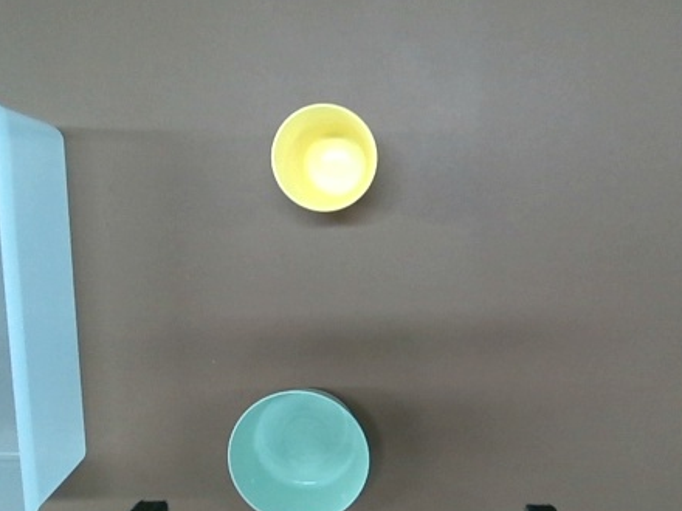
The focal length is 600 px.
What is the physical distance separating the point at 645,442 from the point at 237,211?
16.63 inches

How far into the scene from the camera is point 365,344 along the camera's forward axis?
0.534 meters

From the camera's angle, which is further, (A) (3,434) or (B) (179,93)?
(A) (3,434)

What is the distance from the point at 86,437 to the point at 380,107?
40.4 cm

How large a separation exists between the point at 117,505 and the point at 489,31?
54.5 cm

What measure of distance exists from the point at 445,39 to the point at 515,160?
0.381 feet

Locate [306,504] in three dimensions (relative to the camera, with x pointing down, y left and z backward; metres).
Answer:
(0.221, 0.031, -0.525)

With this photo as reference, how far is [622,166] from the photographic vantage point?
0.499 metres

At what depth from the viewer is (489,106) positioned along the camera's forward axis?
505 millimetres

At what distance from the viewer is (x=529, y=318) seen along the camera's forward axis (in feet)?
1.703

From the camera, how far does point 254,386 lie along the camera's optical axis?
1.798 ft

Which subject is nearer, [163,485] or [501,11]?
[501,11]

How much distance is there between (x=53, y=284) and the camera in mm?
516

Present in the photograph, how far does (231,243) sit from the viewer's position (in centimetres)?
53.6

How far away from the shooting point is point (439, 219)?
518 millimetres

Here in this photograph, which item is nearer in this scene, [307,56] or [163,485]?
[307,56]

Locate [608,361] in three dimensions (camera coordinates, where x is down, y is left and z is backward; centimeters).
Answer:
(9.5, -24.0, -51.6)

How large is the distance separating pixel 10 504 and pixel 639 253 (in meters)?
0.572

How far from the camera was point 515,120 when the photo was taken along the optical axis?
0.504m

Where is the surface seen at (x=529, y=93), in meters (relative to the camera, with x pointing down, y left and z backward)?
(-0.136, -0.159, -0.501)

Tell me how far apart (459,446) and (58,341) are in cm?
36.1
